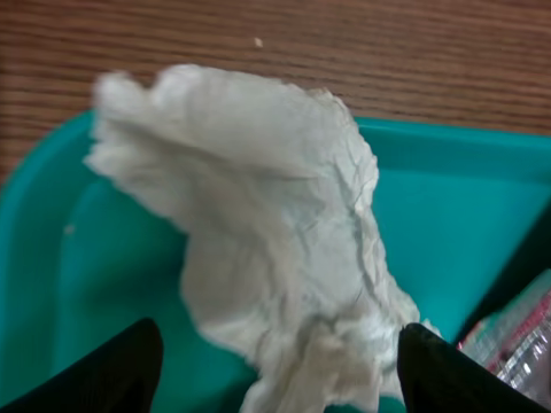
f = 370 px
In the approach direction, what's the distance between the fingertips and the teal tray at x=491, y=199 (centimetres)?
6.0 centimetres.
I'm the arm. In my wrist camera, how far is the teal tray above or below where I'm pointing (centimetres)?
Up 1.2 centimetres.
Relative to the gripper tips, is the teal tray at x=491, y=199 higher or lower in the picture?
Higher.
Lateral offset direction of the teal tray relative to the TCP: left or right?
Right.
